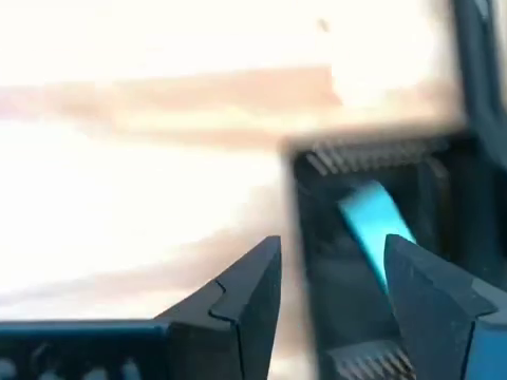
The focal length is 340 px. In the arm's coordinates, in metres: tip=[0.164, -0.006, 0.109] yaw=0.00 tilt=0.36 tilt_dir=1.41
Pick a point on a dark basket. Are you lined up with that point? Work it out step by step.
Dark basket: pixel (308, 211)
Where the gripper would land: (308, 217)
Error right in the image ≈ 0.000 m
Error up in the image ≈ 0.004 m
Image right, in the arm's axes = (cos(yaw), sin(yaw)) = (cos(0.00), sin(0.00)) = (1.000, 0.000)
Image up, in the arm's axes = (-sin(yaw), cos(yaw)) = (0.000, 1.000)
Move = error right × image right + error up × image up = 0.000 × (1.000, 0.000) + 0.004 × (0.000, 1.000) = (0.000, 0.004) m
Goal = tip + move = (0.164, -0.006) + (0.000, 0.004) = (0.164, -0.002) m
Length of the move = √(0.000² + 0.004²) = 0.004 m
Lined up (within 0.02 m)? 0.004 < 0.02, so yes
